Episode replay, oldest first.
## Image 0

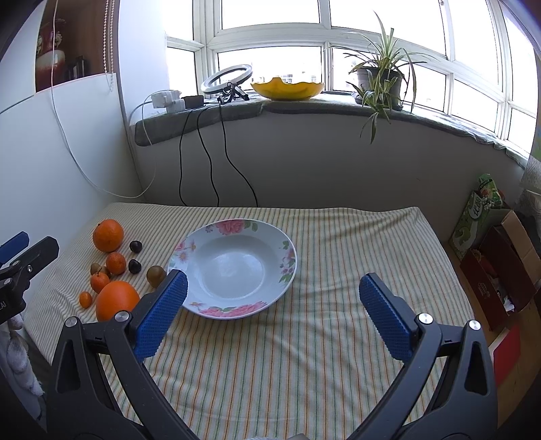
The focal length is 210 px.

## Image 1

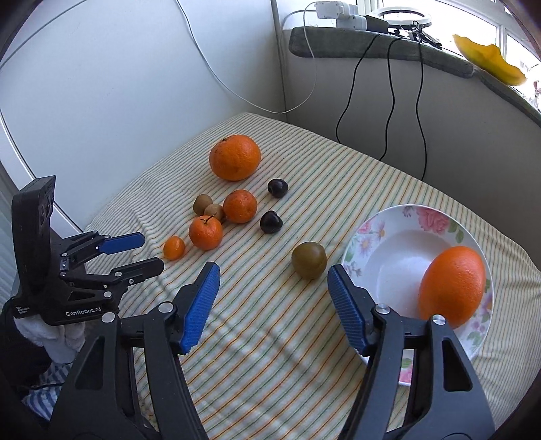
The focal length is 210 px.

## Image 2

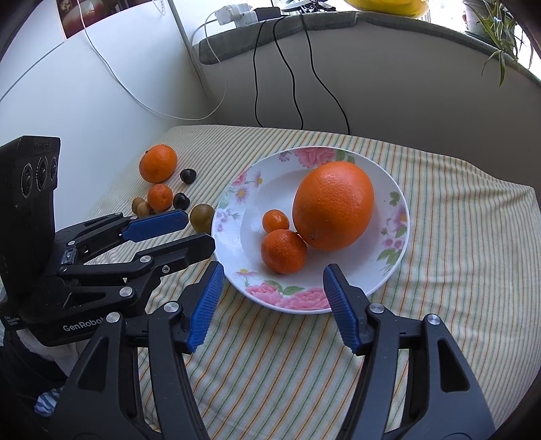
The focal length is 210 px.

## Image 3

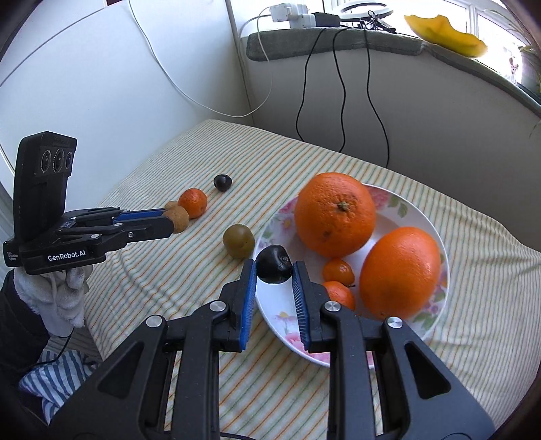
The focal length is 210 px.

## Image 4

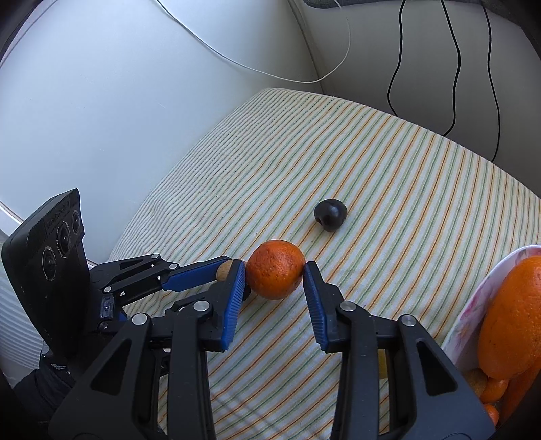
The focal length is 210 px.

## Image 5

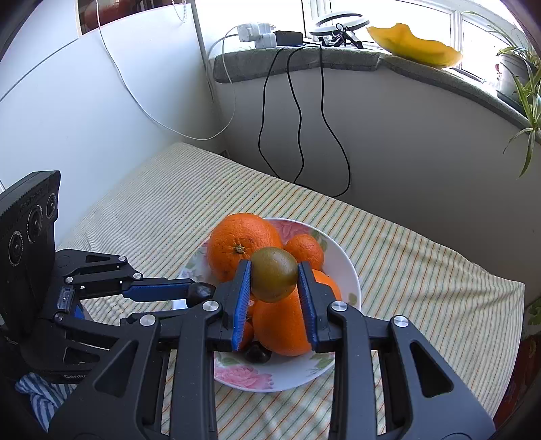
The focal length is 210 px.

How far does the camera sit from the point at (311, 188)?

It's 20.2 inches away.

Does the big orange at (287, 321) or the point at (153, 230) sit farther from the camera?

The point at (153, 230) is the farther one.

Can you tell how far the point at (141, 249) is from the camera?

Estimated at 10.3 inches.

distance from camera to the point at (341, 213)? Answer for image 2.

Approximately 5.1 inches.

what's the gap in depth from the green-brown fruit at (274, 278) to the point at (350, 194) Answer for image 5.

About 14.2 inches further away.

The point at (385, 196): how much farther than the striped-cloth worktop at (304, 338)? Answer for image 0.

That's about 13.5 inches.

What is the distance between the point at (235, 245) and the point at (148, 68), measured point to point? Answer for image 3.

About 16.5 inches apart.

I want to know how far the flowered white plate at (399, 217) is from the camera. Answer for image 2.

Somewhere near 5.9 inches.

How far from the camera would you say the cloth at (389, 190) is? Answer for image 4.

The camera is 5.9 inches from the cloth at (389, 190).

